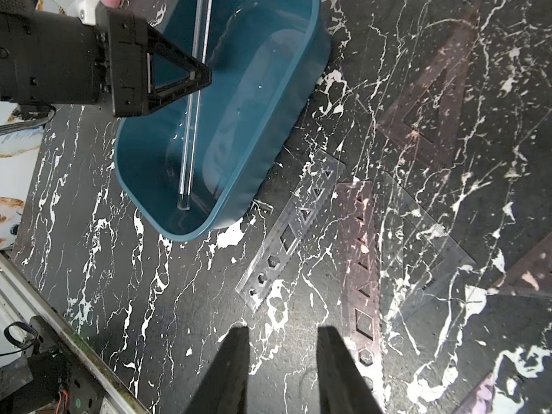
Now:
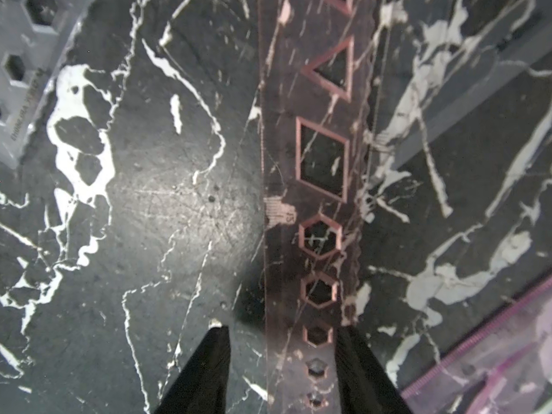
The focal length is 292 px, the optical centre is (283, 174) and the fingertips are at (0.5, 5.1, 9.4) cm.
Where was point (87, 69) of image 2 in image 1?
[283, 281]
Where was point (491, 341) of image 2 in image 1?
out of view
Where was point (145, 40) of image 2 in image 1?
[303, 274]
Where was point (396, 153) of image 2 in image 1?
[392, 324]
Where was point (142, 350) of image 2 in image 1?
[290, 407]
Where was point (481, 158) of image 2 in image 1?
[426, 330]
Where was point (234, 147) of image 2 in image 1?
[331, 314]
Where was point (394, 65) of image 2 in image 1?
[387, 291]
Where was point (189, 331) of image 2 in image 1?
[311, 399]
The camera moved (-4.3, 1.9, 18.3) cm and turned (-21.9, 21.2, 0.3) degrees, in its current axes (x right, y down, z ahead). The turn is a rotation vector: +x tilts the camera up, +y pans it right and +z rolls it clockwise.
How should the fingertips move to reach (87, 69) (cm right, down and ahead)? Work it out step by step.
In image 1: (283, 281)
Lens distortion: small, but non-square pixels can throw off triangulation
Depth by eye: about 9.4 cm
Right of the camera: about -6.3 cm
Down from the camera: about -3.2 cm
Offset = (right, down, depth) - fingertips = (-6.3, -3.2, 9.4) - (0.5, 5.1, 9.4) = (-6.8, -8.3, 0.0) cm
Is that point where the fingertips would close? no
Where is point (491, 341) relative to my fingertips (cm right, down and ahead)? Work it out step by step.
In image 1: out of view, so can't triangulate
Depth by eye: about 10.0 cm
Right of the camera: about 7.1 cm
Down from the camera: about 5.3 cm
Offset = (right, down, depth) - fingertips = (7.1, 5.3, 10.0) - (0.5, 5.1, 9.4) = (6.6, 0.2, 0.6) cm
Is that point where the fingertips would close? no
